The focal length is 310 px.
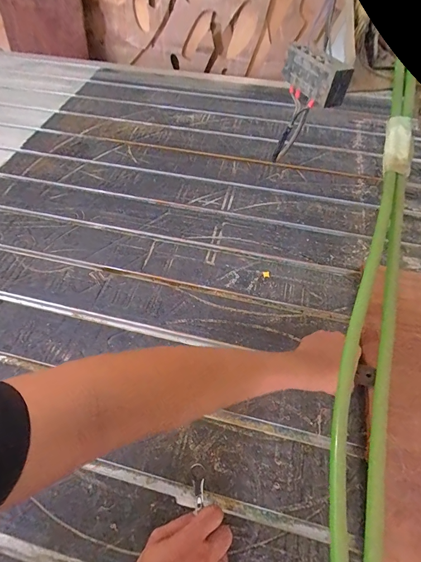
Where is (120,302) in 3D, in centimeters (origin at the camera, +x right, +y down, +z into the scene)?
(-15.9, 3.8, 54.8)

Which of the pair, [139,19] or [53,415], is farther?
[139,19]

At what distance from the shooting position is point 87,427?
0.216m

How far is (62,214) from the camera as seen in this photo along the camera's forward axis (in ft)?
2.244

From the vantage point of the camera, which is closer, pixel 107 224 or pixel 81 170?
pixel 107 224

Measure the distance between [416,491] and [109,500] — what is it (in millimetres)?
379

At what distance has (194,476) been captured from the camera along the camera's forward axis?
1.225 feet

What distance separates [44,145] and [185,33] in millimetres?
1062

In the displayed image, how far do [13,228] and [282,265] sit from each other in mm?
566

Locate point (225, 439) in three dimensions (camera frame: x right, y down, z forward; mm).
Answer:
(20, 217, 425)

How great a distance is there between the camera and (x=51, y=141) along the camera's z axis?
870 mm

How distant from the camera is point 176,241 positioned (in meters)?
0.635

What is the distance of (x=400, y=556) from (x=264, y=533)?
15.1 cm

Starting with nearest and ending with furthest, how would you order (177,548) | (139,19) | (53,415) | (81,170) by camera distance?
(53,415)
(177,548)
(81,170)
(139,19)

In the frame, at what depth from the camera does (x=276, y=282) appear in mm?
576

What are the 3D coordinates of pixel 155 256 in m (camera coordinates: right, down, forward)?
(-0.107, -0.048, 0.608)

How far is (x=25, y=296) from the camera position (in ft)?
1.845

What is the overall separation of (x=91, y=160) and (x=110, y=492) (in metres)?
0.717

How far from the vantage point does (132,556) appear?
0.357 metres

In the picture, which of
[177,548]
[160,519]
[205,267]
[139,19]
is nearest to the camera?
[177,548]

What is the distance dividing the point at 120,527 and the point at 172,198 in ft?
1.948

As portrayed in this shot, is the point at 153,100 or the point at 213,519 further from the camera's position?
the point at 153,100

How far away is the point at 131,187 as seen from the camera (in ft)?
2.432
